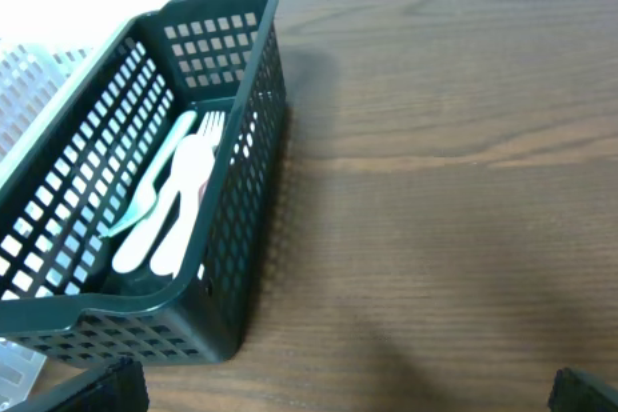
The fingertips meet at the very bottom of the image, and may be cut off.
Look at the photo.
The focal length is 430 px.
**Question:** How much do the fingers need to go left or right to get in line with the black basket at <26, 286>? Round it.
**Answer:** Left by 17 centimeters

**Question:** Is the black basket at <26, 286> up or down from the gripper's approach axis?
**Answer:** Down

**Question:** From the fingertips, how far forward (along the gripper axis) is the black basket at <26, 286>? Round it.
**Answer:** 13 centimeters

